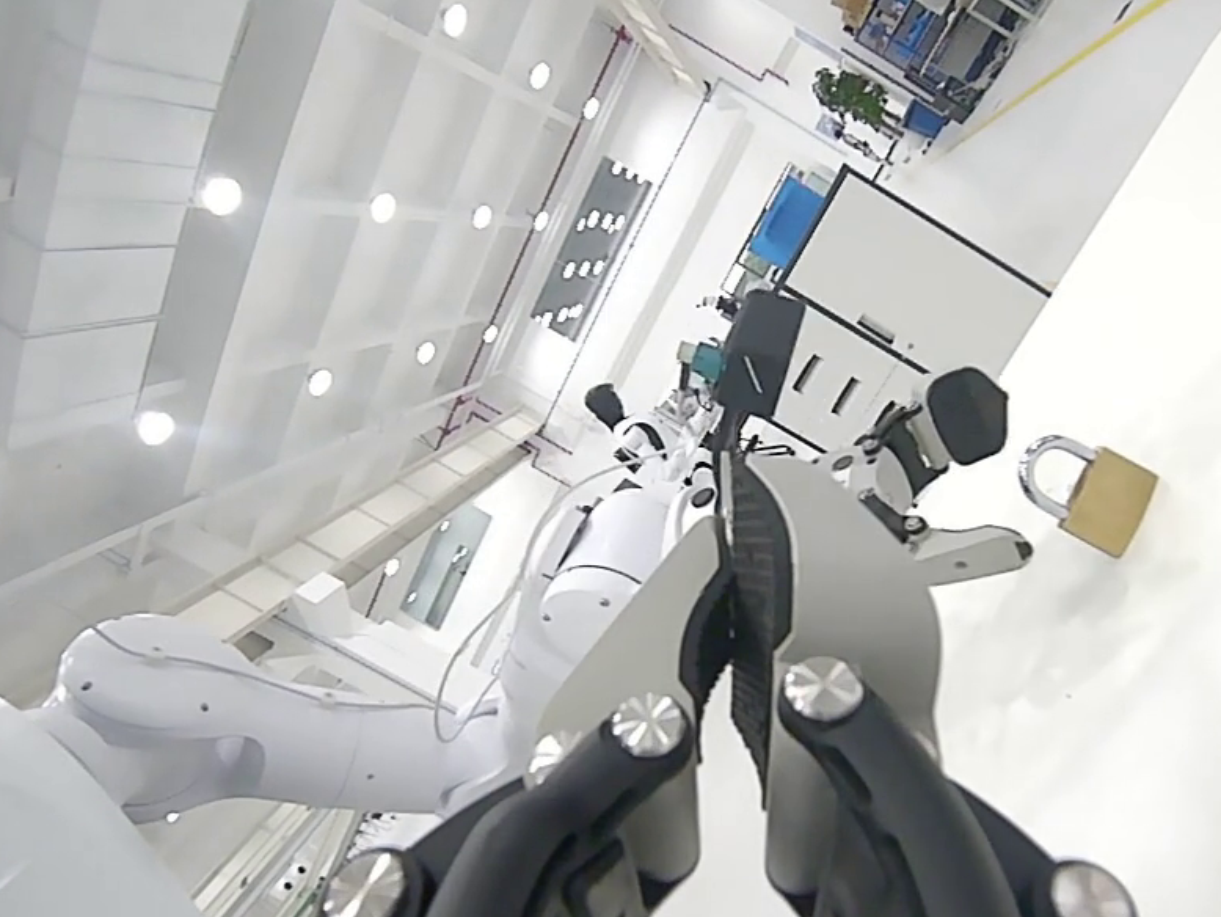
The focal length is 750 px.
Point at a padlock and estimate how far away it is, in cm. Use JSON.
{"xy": [1107, 500], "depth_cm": 35.3}
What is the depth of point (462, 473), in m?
6.431
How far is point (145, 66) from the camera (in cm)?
276.2
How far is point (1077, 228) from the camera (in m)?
2.709
